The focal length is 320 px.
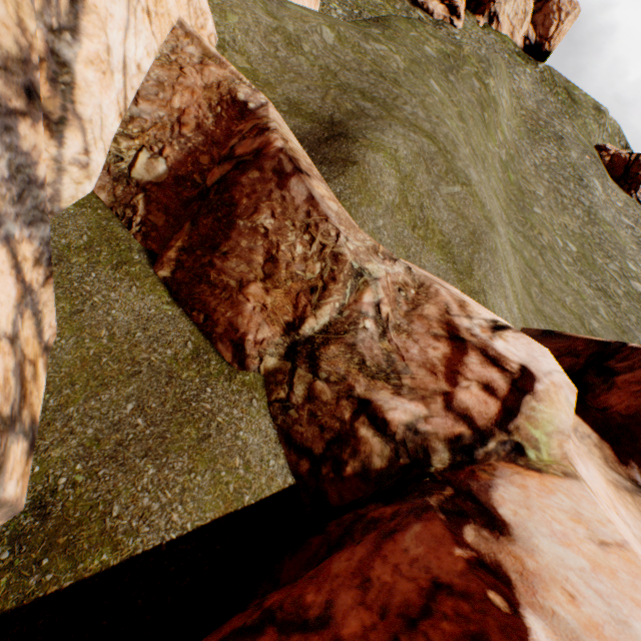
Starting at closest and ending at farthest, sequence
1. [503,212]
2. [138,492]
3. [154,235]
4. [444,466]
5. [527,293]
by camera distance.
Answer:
1. [138,492]
2. [444,466]
3. [154,235]
4. [527,293]
5. [503,212]

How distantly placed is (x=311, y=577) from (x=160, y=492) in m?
2.10

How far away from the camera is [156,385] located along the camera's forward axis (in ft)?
16.0

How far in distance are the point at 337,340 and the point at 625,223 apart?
140 feet

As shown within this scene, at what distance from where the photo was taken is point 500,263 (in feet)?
36.3

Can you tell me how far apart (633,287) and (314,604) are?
3012cm

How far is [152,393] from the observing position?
4.78 m

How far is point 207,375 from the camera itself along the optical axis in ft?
16.9

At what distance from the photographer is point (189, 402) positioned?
4.82 metres

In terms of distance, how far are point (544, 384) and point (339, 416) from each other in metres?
3.52

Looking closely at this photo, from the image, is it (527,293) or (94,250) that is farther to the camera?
(527,293)

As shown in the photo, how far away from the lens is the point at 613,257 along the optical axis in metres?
24.7

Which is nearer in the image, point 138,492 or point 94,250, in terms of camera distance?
point 138,492

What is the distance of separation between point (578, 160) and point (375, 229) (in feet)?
139

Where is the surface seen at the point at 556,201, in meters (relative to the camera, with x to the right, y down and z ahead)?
(19.80, -9.96, 26.91)

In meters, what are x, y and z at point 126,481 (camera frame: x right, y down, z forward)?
(-2.41, 2.00, 3.99)

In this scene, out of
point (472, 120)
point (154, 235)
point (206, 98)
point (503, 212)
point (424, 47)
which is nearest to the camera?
point (154, 235)

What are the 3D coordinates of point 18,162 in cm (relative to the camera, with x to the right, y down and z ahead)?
(-363, -189, 385)

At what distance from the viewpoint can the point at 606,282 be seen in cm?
2136

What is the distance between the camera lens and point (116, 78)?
22.1 feet

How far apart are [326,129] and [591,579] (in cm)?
1133

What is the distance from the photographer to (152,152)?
709 centimetres

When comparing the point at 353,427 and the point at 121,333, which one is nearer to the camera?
the point at 353,427
